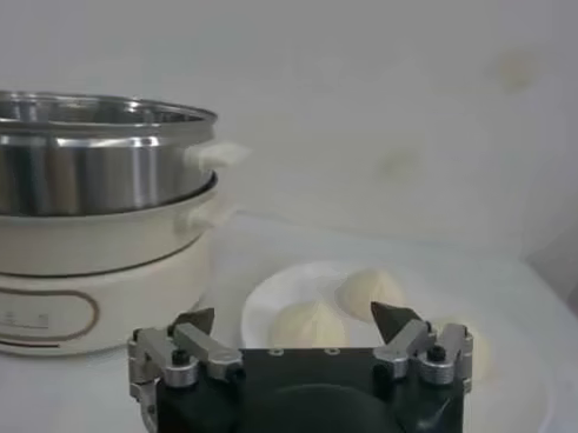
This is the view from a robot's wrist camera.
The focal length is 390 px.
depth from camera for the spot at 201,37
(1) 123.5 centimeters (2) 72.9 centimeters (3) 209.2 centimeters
(2)
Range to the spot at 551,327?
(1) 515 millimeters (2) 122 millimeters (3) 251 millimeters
(1)
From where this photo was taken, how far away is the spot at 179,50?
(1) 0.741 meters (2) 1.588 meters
(1)
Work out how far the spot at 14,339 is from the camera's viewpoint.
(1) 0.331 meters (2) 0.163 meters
(1)
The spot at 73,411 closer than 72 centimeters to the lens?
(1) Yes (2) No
(1)
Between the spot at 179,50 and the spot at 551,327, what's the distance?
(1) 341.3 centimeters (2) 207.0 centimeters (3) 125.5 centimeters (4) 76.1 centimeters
(4)
